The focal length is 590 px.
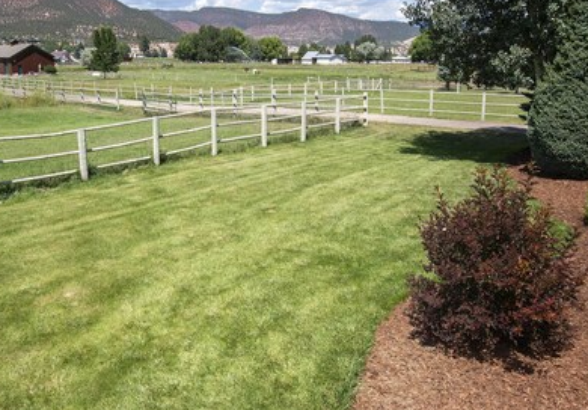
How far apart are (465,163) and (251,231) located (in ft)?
26.8

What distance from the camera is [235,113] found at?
28703 mm

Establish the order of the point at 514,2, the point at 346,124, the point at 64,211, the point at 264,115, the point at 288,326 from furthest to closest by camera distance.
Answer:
the point at 346,124, the point at 264,115, the point at 514,2, the point at 64,211, the point at 288,326

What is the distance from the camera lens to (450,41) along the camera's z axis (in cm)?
1536

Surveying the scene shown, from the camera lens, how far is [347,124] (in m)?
22.3

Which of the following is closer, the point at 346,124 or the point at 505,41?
the point at 505,41

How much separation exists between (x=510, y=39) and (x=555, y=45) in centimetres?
123

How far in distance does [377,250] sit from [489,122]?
751 inches

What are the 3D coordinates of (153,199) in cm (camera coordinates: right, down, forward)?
(-262, -10, 1076)

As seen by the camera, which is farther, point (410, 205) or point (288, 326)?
point (410, 205)

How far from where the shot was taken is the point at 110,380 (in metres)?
4.69

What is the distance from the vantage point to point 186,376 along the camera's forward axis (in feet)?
15.8

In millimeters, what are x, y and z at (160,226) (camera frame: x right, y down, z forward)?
(-2073, 340, 8977)

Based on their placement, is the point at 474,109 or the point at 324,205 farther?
the point at 474,109

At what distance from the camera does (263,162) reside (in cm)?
1467

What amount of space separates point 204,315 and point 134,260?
6.51 ft

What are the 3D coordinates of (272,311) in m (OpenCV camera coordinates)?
(-0.23, 1.10, 6.08)

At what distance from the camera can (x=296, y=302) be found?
630 cm

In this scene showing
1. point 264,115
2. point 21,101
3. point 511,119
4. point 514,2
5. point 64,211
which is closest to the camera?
point 64,211

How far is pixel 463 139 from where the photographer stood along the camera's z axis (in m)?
20.3

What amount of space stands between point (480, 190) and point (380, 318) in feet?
5.17

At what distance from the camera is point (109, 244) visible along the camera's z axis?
8062 mm

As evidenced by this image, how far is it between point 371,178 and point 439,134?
9.09 meters
